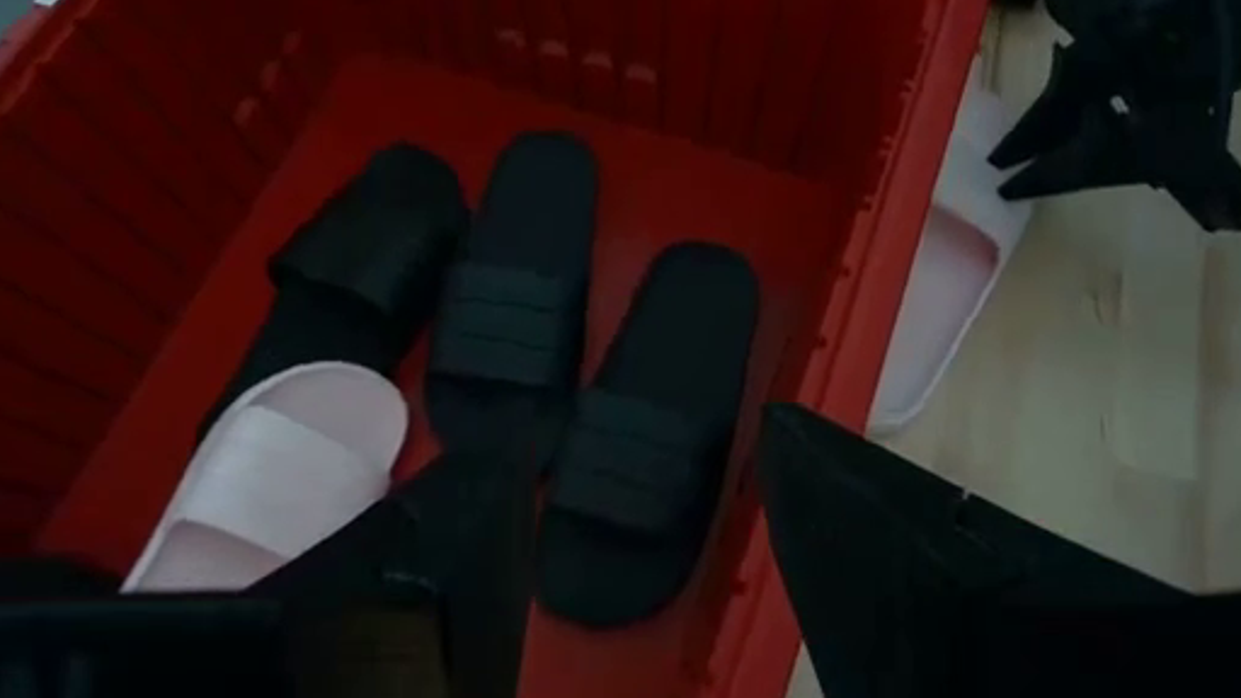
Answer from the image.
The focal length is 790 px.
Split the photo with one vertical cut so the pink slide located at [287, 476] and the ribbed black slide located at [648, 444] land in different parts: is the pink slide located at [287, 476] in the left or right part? left
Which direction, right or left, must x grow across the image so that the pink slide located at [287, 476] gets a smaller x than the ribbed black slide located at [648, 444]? right
